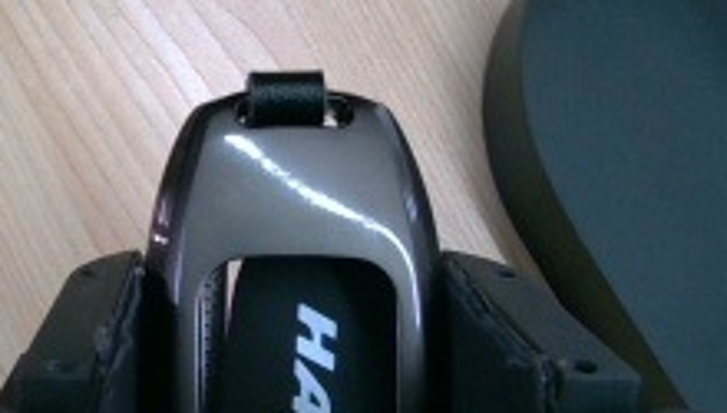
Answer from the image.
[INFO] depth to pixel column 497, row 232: 22.7 cm
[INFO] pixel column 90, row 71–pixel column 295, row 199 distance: 15.7 cm
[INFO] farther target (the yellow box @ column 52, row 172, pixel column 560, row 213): no yellow box in view
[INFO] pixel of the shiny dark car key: column 299, row 351
